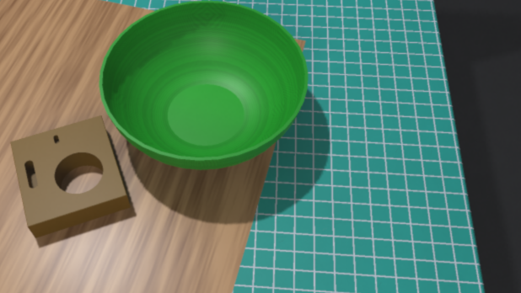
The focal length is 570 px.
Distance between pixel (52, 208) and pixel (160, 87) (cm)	17.6
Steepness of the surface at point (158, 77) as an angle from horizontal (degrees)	37
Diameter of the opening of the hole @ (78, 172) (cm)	4.5
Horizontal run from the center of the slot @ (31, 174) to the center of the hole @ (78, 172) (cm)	4.5
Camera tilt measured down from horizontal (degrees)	56
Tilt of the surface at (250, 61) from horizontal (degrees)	45
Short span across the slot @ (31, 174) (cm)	0.8
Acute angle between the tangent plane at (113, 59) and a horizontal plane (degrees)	79
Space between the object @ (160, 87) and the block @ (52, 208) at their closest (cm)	1.9
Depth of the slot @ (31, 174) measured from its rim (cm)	1.5
